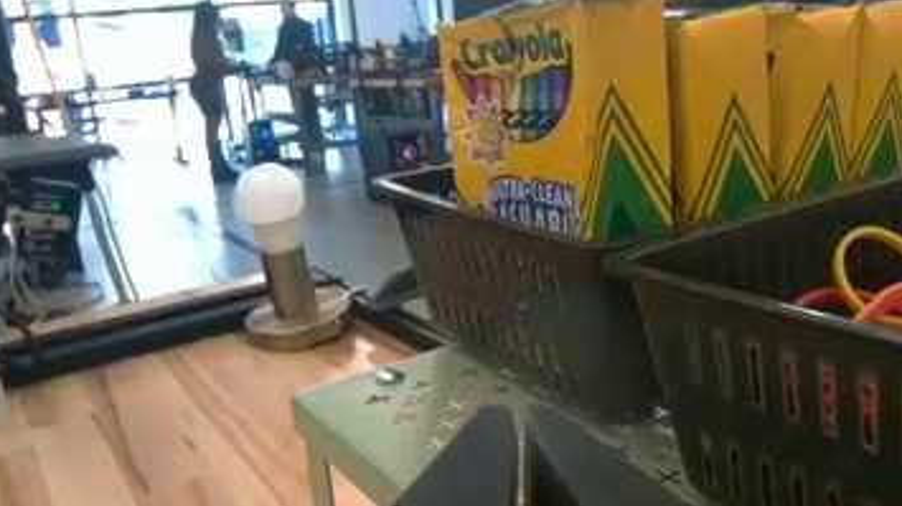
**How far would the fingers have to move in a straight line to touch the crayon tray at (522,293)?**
11.0 centimetres

